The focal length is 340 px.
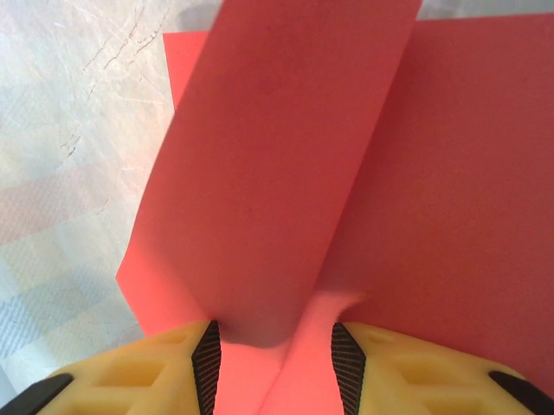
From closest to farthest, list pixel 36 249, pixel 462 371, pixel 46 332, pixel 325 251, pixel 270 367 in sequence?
pixel 462 371 → pixel 325 251 → pixel 270 367 → pixel 36 249 → pixel 46 332

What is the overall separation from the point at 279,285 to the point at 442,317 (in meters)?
0.04

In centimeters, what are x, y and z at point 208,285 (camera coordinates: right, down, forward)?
(-2.1, 2.5, 10.9)

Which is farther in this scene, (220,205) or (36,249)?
(36,249)

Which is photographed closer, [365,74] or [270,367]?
[365,74]

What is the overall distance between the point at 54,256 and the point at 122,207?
103 mm

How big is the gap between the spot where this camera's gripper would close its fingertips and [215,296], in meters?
0.03

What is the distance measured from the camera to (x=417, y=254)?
0.07m

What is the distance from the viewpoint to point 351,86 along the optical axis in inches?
2.61

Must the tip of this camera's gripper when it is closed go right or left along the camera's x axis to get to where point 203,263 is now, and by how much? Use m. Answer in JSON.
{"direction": "left", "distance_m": 0.023}

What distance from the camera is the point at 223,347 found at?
0.377 ft

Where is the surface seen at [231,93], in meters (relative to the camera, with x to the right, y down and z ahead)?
(-0.010, -0.028, 0.081)

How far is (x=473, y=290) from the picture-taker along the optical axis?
67 millimetres

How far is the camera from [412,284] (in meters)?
0.07

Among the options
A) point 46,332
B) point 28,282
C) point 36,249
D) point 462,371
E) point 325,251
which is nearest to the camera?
point 462,371

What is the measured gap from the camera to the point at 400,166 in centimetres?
6.6

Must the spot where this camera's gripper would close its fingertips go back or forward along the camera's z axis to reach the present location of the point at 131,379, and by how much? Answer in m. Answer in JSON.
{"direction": "back", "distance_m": 0.023}

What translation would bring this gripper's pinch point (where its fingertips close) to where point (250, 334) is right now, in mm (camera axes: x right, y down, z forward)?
(-9, 4, 14)

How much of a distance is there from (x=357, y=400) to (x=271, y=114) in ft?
0.21

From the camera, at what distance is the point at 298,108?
74 millimetres

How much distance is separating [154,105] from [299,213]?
2.23 inches

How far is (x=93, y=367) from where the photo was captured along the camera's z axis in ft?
0.21

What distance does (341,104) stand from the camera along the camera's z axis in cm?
6.8

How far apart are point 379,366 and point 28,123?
0.18 m

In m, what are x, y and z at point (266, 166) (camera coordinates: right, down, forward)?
(-0.002, -0.010, 0.083)

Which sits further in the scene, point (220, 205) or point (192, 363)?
point (220, 205)

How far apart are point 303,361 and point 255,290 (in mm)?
26
